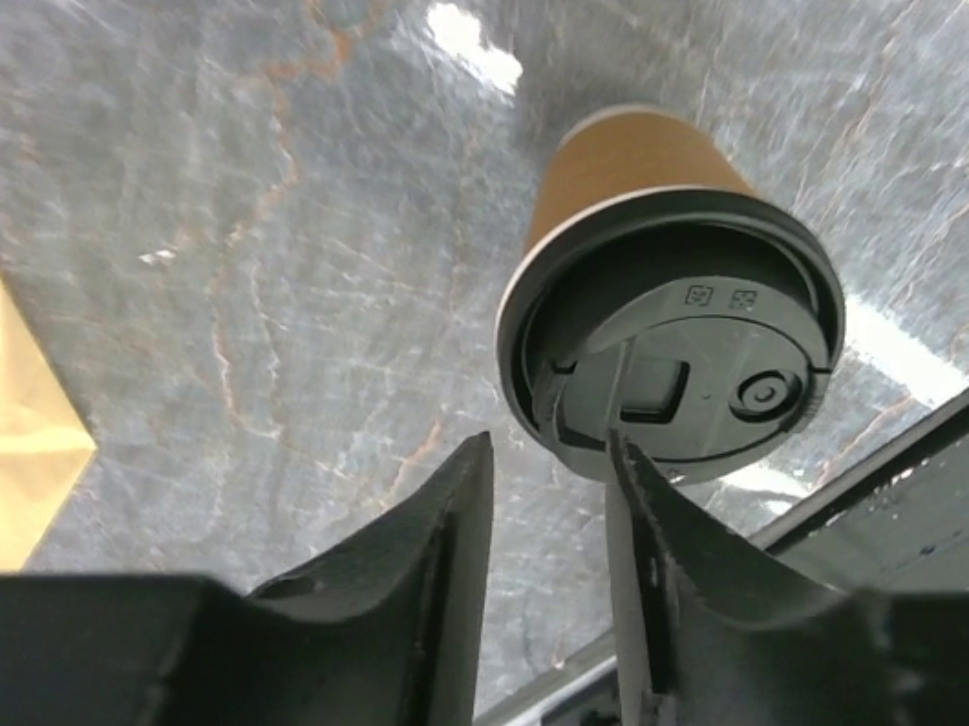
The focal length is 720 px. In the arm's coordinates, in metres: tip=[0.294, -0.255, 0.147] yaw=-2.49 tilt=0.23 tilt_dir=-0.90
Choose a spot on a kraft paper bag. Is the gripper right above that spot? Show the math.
Kraft paper bag: pixel (26, 448)
Going straight down, the gripper lands at: (548, 379)
Error right in the picture ≈ -0.214 m
Error up in the picture ≈ -0.098 m
Picture right, in the arm's axes = (cos(yaw), sin(yaw)) = (cos(-2.49), sin(-2.49)) = (-0.795, -0.606)
Picture up, in the arm's axes = (-sin(yaw), cos(yaw)) = (0.606, -0.795)
Move = error right × picture right + error up × picture up = -0.214 × (-0.795, -0.606) + (-0.098) × (0.606, -0.795) = (0.111, 0.208) m
Goal = tip + move = (0.294, -0.255) + (0.111, 0.208) = (0.405, -0.047) m
Distance to move = √(0.111² + 0.208²) = 0.236 m
Lined up (within 0.02 m)? 0.236 ≥ 0.02, so no
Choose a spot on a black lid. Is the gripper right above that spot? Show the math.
Black lid: pixel (673, 320)
Going straight down, the gripper lands at: (548, 379)
Error right in the picture ≈ 0.028 m
Error up in the picture ≈ 0.015 m
Picture right, in the arm's axes = (cos(yaw), sin(yaw)) = (cos(-2.49), sin(-2.49)) = (-0.795, -0.606)
Picture up, in the arm's axes = (-sin(yaw), cos(yaw)) = (0.606, -0.795)
Move = error right × picture right + error up × picture up = 0.028 × (-0.795, -0.606) + 0.015 × (0.606, -0.795) = (-0.013, -0.029) m
Goal = tip + move = (0.294, -0.255) + (-0.013, -0.029) = (0.281, -0.284) m
Distance to move = √((-0.013)² + (-0.029)²) = 0.032 m
Lined up (within 0.02 m)? 0.032 ≥ 0.02, so no
